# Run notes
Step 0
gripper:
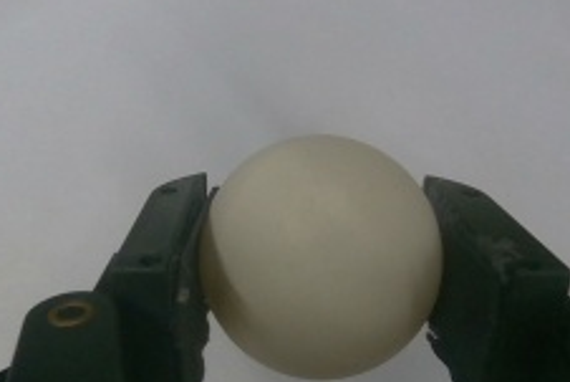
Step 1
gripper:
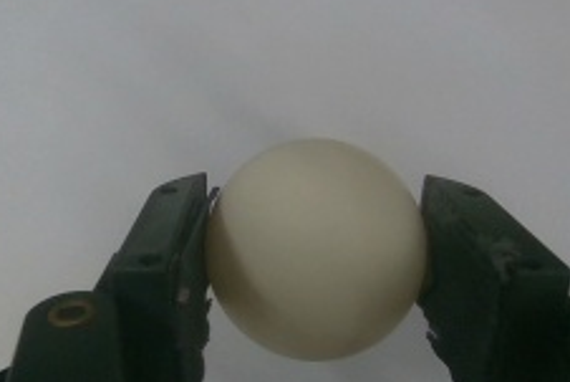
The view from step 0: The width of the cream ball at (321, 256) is 4 centimeters.
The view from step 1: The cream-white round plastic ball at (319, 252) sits 9 centimeters from the camera.
